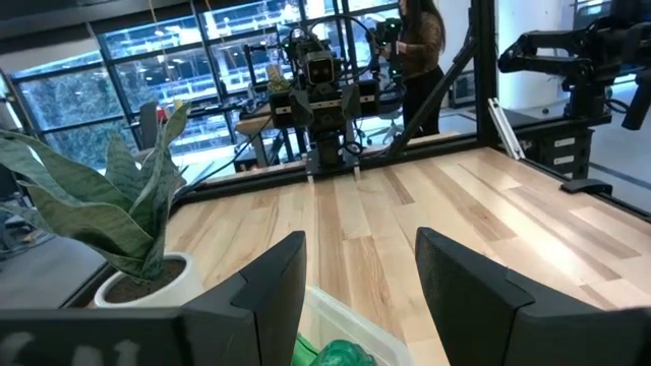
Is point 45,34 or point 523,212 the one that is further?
point 45,34

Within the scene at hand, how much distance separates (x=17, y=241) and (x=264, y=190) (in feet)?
12.25

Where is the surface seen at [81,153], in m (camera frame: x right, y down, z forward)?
(-3.403, -0.459, 4.494)

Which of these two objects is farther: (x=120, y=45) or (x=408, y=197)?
(x=120, y=45)

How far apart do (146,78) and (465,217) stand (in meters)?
4.82

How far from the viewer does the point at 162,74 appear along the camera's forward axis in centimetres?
427.7

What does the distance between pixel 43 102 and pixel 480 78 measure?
5.49m

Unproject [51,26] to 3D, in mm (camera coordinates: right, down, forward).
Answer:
(-3438, -1975, 4043)

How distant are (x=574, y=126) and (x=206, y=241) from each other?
80.5 cm

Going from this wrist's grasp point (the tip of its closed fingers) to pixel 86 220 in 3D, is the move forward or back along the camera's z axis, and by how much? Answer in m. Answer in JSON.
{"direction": "forward", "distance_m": 0.146}

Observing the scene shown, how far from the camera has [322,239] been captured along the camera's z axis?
496mm

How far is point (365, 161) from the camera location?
75.5cm

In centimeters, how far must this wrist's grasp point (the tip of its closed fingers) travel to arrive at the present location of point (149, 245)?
27.5

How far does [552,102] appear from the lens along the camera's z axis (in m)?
3.76

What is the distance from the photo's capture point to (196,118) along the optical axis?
4.41m

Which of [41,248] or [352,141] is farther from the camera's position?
[41,248]

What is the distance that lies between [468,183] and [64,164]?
22.17 inches

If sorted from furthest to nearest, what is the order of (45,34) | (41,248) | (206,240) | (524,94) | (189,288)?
(45,34)
(524,94)
(41,248)
(206,240)
(189,288)

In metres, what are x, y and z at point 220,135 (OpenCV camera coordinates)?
(-1.473, -0.686, 4.464)

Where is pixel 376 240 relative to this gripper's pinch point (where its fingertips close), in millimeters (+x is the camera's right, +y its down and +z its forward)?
(58, 57, 355)

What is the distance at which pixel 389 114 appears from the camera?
135.90 inches

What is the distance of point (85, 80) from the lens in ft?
13.93

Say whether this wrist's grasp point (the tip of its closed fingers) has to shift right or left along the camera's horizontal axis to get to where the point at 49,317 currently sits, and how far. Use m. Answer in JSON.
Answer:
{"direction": "left", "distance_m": 0.040}

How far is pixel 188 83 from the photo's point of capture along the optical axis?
4.32 meters

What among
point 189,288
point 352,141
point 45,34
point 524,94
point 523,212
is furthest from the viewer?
point 45,34

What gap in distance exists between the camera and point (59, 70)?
4193mm

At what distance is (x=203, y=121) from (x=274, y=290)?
4742 mm
